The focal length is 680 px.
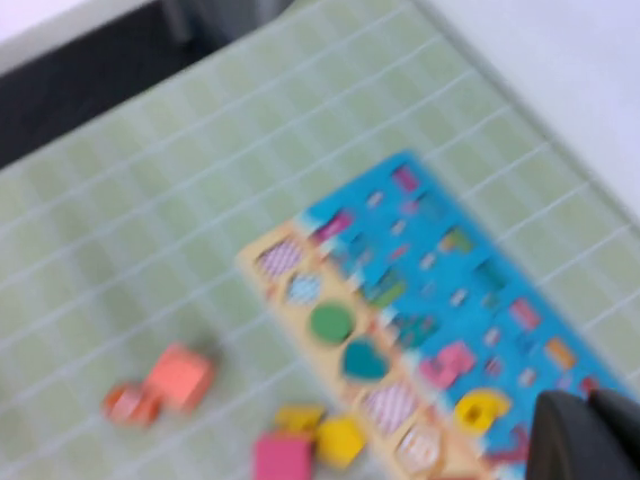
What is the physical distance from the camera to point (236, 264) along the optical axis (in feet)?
1.902

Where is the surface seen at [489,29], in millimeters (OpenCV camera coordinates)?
(152, -189, 622)

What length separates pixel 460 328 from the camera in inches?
21.70

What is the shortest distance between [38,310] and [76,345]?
0.153ft

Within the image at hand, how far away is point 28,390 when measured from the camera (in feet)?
1.794

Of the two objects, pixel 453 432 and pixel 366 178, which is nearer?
pixel 453 432

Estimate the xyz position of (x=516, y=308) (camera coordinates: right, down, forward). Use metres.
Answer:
(0.159, 0.055, 0.557)

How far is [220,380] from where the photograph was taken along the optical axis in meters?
0.544

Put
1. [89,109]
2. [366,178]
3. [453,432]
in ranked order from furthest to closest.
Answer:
1. [89,109]
2. [366,178]
3. [453,432]

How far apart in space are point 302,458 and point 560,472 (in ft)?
1.375

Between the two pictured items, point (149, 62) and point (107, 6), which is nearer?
point (107, 6)

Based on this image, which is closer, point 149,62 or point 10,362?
point 10,362

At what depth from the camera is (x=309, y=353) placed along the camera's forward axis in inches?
21.64

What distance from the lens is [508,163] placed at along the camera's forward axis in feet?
2.008

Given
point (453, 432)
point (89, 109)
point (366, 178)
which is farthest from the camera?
point (89, 109)

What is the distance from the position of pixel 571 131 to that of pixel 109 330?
428 millimetres

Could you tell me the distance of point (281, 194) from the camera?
603mm

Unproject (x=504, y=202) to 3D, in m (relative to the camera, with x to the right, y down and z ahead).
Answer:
(0.160, -0.033, 0.598)

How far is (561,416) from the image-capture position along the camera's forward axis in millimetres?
101

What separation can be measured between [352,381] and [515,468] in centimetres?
13.5

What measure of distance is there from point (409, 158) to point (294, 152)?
0.103 m

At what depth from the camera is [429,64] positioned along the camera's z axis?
652mm

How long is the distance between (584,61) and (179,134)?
348 millimetres
